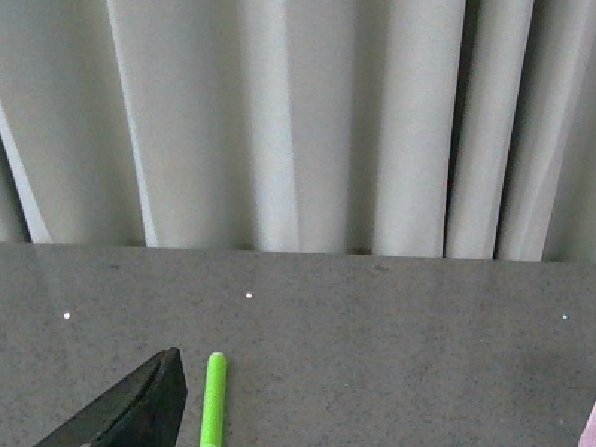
Question: Quick one: depth of pixel [99, 102]? Answer in cm. Number only.
Answer: 64

Question: Pixel [558, 322] — depth? Answer in cm. Number only.
Answer: 55

Question: Camera distance of pixel [324, 152]? Answer in cm. Number only.
Answer: 61

